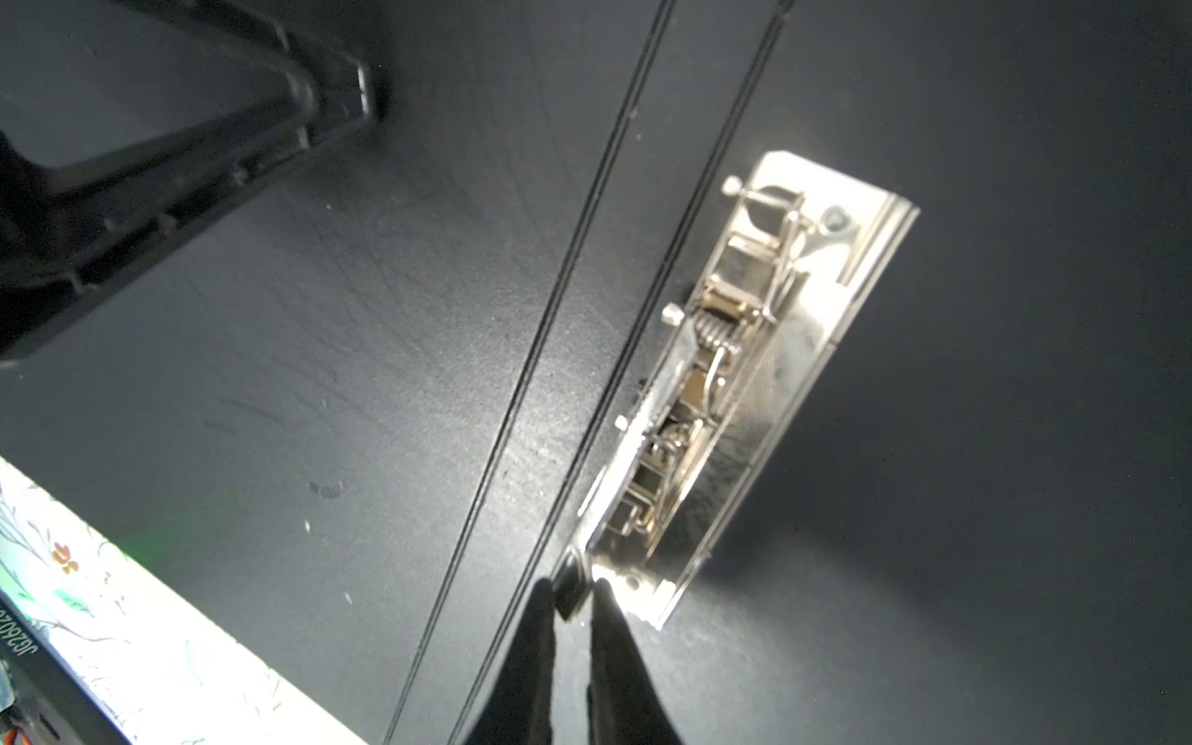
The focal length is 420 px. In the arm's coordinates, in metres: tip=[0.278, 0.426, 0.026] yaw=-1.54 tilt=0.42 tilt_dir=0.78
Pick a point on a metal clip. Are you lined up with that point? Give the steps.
Metal clip: at (813, 234)
Where the gripper would land: (576, 588)
Gap right in the picture: about 0.044 m
Gap up in the picture: about 0.075 m
Picture right, in the arm's axes = (cos(yaw), sin(yaw)) = (cos(-1.54), sin(-1.54)) = (0.031, -1.000)
Picture up, in the arm's axes = (-sin(yaw), cos(yaw)) = (1.000, 0.031)
Move = gap right * picture right + gap up * picture up = 0.044 * (0.031, -1.000) + 0.075 * (1.000, 0.031) = (0.076, -0.042) m
Target = tip + move = (0.278, 0.426) + (0.076, -0.042) = (0.354, 0.384) m
Length of the move = sqrt(0.076^2 + (-0.042)^2) = 0.087 m
Lined up (within 0.02 m)? 0.087 >= 0.02, so no
